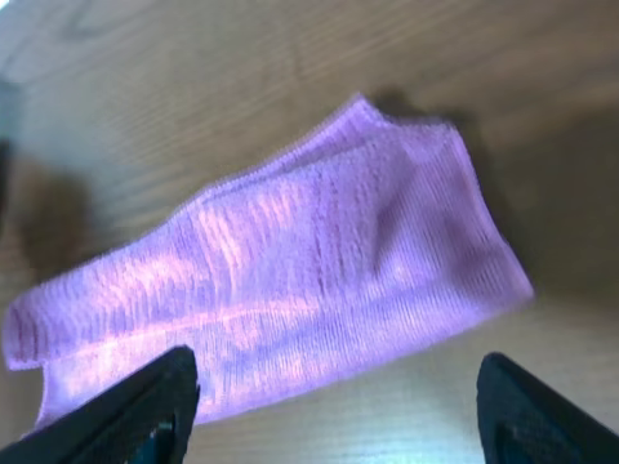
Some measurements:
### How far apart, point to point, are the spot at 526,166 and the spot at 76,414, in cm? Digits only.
17.3

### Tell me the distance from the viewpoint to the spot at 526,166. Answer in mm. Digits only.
169

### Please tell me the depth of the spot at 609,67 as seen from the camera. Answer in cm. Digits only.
16.0

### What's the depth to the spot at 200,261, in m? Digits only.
0.223

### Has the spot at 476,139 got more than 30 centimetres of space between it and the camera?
No.

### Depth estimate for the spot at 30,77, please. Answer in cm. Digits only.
40.3

